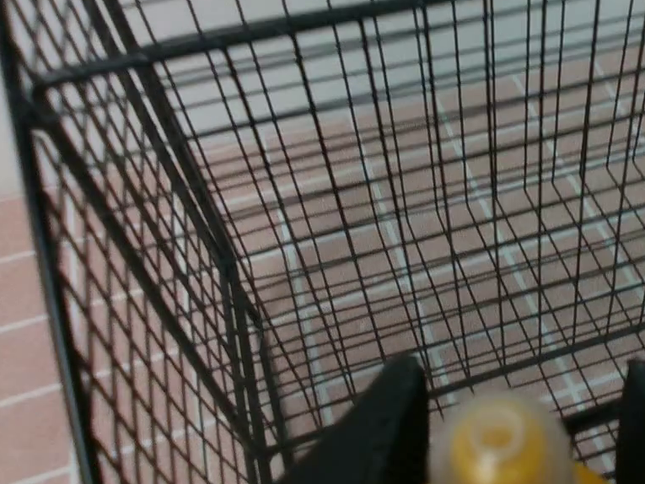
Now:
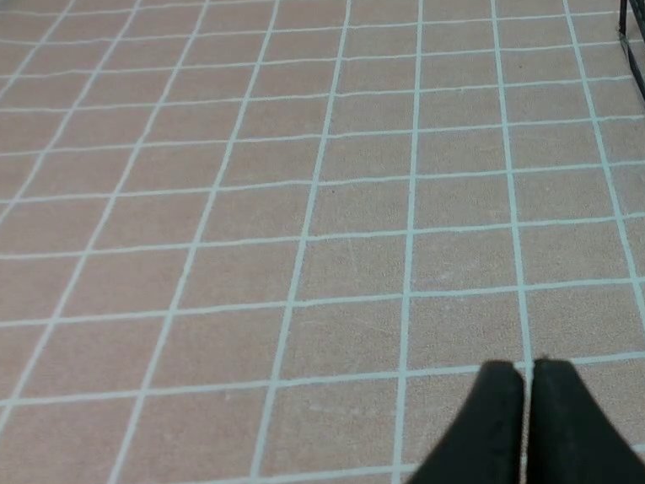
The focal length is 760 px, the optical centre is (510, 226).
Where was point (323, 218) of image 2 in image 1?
out of view
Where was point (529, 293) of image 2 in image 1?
out of view
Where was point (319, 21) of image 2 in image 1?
out of view
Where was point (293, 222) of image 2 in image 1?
out of view
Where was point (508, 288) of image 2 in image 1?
out of view
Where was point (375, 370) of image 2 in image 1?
out of view
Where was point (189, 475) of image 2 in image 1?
out of view
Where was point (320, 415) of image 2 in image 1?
out of view
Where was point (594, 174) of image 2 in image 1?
out of view
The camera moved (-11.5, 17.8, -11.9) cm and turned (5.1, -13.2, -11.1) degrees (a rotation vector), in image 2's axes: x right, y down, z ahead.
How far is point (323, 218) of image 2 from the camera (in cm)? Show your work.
Same point in image 1: out of view, so can't triangulate
Depth by eye ≈ 35.8 cm
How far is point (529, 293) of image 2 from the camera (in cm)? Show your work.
Same point in image 1: out of view, so can't triangulate
Depth by eye ≈ 31.9 cm
